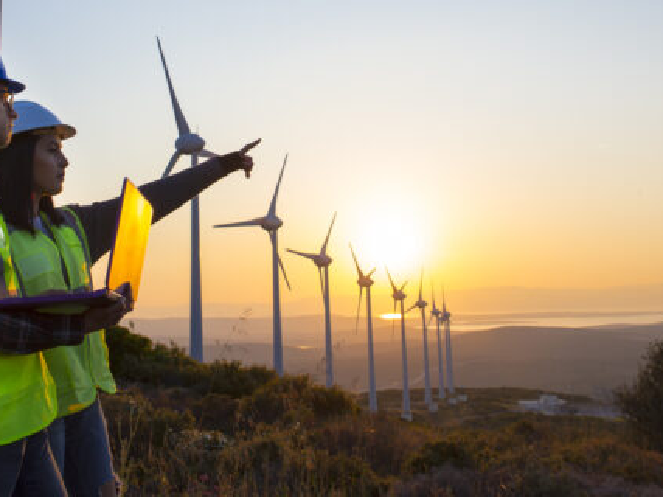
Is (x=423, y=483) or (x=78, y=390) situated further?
(x=423, y=483)

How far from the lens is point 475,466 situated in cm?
898

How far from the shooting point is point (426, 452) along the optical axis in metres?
9.27

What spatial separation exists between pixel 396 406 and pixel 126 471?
52.8 metres

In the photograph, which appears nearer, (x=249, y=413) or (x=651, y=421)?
(x=249, y=413)

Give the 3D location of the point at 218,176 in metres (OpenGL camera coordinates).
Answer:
(-0.58, 0.37, -3.59)

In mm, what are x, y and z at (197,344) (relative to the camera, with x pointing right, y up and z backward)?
(-4202, -3001, -22018)

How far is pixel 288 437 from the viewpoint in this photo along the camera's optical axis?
769 cm

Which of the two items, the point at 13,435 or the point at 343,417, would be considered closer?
the point at 13,435

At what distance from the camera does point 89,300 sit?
166 cm

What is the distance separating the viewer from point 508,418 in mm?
36984

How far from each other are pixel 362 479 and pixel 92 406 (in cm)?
477

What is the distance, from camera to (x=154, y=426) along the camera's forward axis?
845cm

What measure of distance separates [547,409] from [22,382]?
2078 inches

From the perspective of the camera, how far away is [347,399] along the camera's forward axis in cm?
1677

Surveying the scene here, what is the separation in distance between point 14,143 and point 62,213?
13.0 inches

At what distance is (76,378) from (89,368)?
0.18m

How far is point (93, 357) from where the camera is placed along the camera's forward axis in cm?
260

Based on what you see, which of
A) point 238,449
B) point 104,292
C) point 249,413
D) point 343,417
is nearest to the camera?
point 104,292

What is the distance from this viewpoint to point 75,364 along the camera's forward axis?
2392 millimetres

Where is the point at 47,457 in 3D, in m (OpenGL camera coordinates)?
(-0.89, -0.66, -2.14)

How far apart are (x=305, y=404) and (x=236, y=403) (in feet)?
6.17

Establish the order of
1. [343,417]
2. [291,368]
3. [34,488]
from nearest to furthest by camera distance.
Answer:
1. [34,488]
2. [343,417]
3. [291,368]
